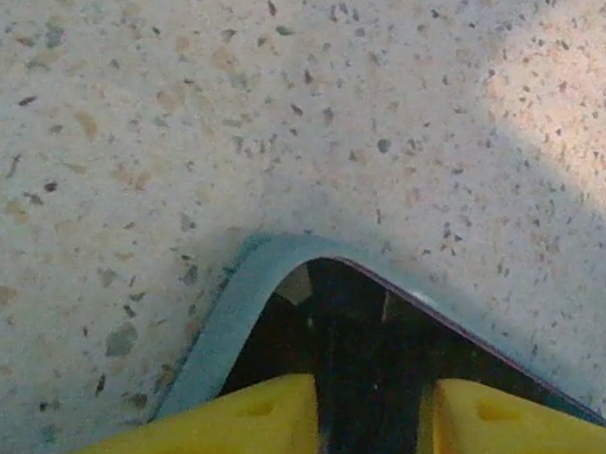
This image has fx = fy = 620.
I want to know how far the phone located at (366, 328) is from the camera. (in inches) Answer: Roughly 4.4 in.
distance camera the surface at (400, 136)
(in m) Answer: Roughly 0.130 m.
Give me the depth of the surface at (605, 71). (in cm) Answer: Roughly 18.0 cm.
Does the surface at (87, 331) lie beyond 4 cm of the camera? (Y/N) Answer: Y.
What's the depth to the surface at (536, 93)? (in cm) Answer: Roughly 15.9 cm.
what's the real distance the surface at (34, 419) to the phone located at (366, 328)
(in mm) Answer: Roughly 53 mm.
